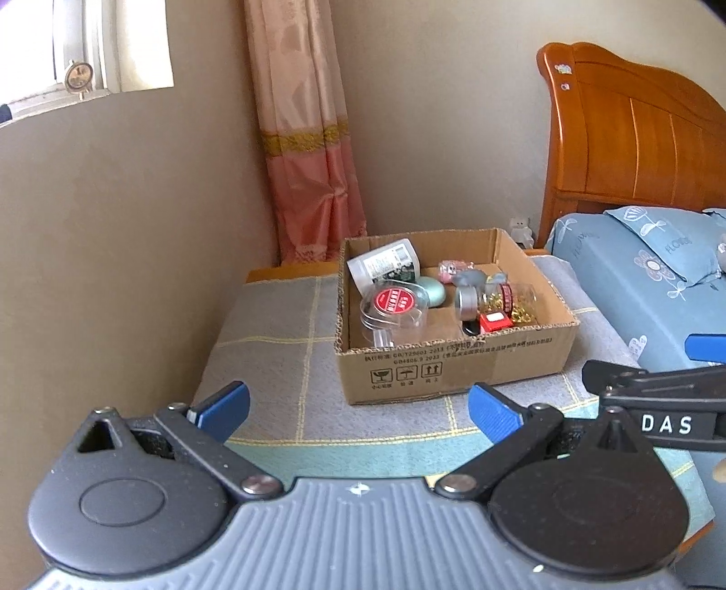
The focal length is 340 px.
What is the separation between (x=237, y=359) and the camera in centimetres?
40.5

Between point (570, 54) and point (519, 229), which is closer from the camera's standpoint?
point (570, 54)

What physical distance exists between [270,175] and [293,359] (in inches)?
23.63

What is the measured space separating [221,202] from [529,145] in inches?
41.46

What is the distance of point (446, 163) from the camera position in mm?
1086

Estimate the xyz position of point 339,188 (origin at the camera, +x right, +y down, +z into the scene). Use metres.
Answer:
(-0.050, -0.301, 0.844)

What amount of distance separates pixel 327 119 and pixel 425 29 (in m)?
0.539

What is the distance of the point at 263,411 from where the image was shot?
341mm

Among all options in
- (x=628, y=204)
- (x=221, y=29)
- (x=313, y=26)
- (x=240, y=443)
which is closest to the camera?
(x=240, y=443)

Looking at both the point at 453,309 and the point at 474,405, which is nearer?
the point at 474,405

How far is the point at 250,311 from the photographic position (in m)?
0.484

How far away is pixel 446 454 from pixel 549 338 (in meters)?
0.152

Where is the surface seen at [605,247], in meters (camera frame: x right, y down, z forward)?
(0.705, -0.163, 0.771)

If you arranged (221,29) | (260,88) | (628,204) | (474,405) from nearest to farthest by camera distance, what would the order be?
(474,405), (221,29), (260,88), (628,204)

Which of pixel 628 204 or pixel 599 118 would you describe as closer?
pixel 599 118

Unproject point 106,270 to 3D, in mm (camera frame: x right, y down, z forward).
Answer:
(-274, -36, 290)

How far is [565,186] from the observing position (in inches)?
35.79

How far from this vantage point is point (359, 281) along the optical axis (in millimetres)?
410

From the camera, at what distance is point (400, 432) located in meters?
0.312

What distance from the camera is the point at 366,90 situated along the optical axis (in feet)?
3.104

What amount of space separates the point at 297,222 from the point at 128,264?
1.977 feet

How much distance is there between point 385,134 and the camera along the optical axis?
40.66 inches

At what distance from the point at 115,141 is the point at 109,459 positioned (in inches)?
15.47
